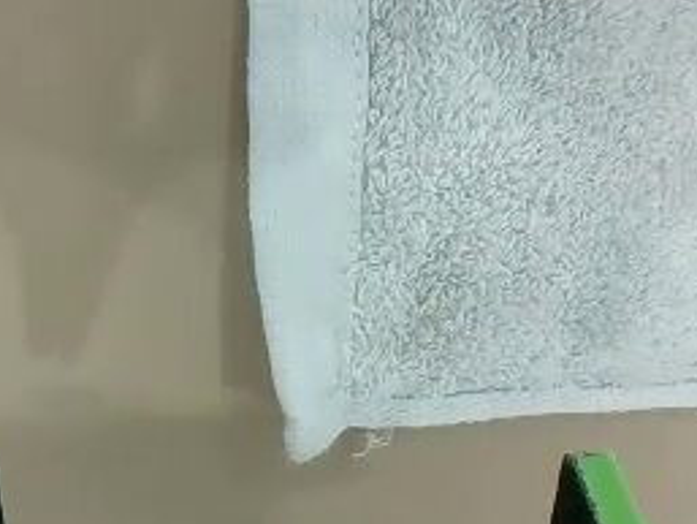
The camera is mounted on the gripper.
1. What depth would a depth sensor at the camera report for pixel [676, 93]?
~16.1 cm
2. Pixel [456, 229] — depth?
~16.4 cm
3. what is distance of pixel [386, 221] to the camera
~16.2 cm
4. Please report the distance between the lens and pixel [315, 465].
~18.0 cm
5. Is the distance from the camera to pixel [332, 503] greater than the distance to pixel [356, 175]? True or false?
True
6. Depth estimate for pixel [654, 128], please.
~16.3 cm
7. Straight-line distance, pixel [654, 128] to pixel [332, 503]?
~9.1 cm
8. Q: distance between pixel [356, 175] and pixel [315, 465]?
~5.7 cm
